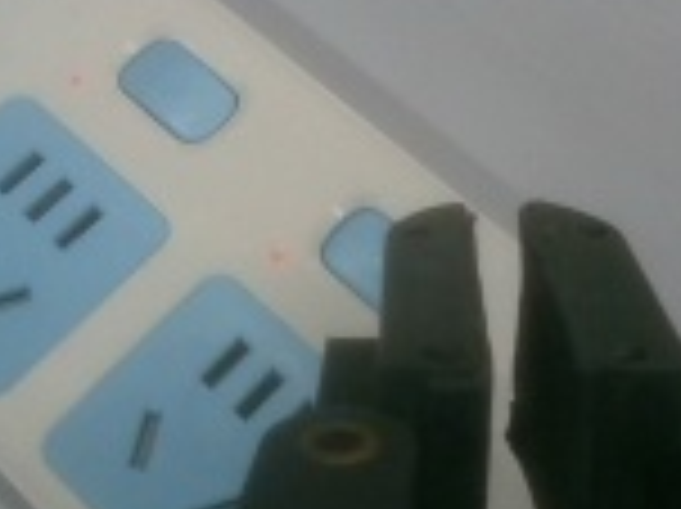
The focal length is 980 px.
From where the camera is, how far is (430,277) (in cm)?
9.1

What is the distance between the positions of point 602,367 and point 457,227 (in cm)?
3.1

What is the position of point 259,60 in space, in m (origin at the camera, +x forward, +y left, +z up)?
(0.151, 0.012, 0.030)

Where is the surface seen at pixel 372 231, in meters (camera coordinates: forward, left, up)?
(0.141, -0.005, 0.003)

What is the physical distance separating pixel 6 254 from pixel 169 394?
0.102 feet

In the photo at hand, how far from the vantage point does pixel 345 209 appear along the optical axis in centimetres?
14.2

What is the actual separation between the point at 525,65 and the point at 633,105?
0.02 meters

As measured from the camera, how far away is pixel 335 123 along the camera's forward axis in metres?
0.15

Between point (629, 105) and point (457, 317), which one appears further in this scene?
point (629, 105)

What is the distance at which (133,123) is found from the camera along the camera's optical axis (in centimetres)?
14.8

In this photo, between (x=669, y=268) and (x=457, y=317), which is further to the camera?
(x=669, y=268)

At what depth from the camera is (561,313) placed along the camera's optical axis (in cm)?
8.1

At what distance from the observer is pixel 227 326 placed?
13.6cm

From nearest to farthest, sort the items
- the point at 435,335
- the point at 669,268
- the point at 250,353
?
the point at 435,335, the point at 250,353, the point at 669,268

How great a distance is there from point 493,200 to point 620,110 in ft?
0.10

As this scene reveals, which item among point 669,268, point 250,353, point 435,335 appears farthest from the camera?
point 669,268

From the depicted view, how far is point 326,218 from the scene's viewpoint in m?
0.14

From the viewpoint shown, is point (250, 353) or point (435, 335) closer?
point (435, 335)

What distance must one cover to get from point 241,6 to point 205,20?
3.6 centimetres

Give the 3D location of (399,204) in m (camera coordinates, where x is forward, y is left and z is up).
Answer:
(0.143, -0.009, 0.007)

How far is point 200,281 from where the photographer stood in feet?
0.46

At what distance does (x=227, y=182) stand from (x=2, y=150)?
3.4cm

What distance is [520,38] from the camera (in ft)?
0.61
